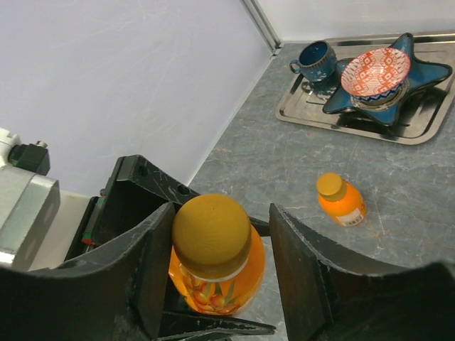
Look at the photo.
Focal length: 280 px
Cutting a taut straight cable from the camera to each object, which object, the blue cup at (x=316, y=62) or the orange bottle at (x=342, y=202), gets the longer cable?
The blue cup.
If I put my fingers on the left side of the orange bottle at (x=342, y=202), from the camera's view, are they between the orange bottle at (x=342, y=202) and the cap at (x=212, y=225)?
Yes.
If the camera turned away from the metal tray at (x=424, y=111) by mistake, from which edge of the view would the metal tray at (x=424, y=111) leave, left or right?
Right.
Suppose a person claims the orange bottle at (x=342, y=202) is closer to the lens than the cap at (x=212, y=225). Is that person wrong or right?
Wrong.
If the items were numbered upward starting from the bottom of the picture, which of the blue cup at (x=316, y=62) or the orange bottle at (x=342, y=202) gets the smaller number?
The orange bottle.
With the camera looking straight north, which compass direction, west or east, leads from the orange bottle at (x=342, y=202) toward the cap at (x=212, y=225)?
West.
